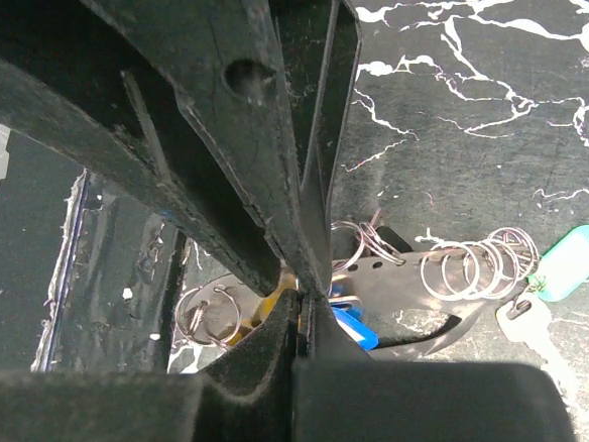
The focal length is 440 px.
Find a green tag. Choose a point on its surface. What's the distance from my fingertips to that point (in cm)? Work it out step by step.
Where the fingertips would meet: at (302, 298), depth: about 14.9 cm
Green tag: at (581, 252), depth: about 22.8 cm
Ahead = object depth - fingertip depth = 22.8 - 14.9 = 7.9 cm
Right of the fingertips: about 14.2 cm
Down from the fingertips: about -1.4 cm
Straight-line distance = sqrt(ahead^2 + right^2 + down^2) = sqrt(7.9^2 + 14.2^2 + (-1.4)^2) = 16.3 cm
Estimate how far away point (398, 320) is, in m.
0.233
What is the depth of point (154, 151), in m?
0.087
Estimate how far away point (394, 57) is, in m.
0.249
